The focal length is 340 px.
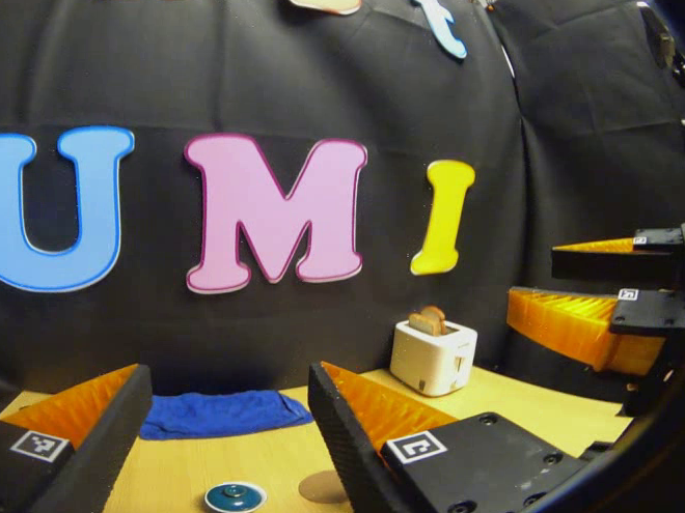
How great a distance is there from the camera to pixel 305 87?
1.875 feet

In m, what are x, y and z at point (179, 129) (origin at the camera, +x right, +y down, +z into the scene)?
(-0.263, -0.244, 0.466)

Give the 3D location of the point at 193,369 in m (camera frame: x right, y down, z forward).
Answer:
(-0.287, 0.279, 0.609)

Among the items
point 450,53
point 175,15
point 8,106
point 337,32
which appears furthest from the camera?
point 450,53

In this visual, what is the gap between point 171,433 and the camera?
49.6 cm

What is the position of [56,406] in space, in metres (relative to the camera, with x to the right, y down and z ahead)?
(-0.093, 0.069, 0.076)

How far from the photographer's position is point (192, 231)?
0.52m

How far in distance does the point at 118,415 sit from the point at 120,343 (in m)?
0.55

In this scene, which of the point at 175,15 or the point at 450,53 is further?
the point at 450,53

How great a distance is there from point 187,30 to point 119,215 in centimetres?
42.8

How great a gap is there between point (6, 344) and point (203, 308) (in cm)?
43.1

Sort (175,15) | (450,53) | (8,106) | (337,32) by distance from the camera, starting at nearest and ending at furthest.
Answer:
(8,106) → (175,15) → (337,32) → (450,53)

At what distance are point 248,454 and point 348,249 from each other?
48.9 centimetres

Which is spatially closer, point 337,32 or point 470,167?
point 337,32

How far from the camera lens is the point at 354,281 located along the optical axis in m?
0.72

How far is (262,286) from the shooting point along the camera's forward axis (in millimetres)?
612

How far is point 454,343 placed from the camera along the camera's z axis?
675mm

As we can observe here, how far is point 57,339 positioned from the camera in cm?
43.7

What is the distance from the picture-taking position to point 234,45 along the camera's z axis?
489 mm

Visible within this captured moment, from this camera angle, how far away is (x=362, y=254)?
2.314 feet

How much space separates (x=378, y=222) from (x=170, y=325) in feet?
1.57

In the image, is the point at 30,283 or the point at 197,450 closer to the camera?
the point at 30,283

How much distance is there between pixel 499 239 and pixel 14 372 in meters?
1.26
